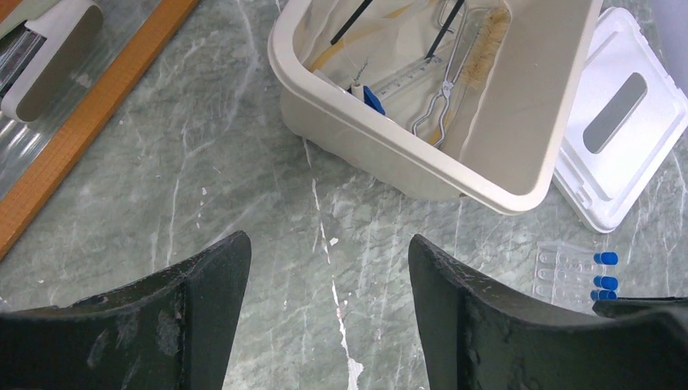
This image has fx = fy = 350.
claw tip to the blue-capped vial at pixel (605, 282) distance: 32.9 cm
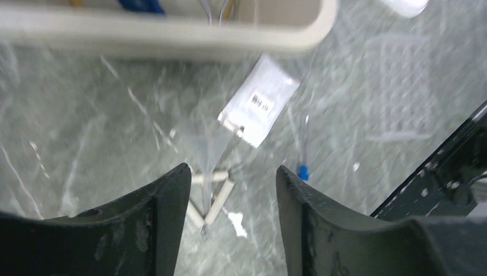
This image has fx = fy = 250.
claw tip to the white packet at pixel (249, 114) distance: 14.7 cm
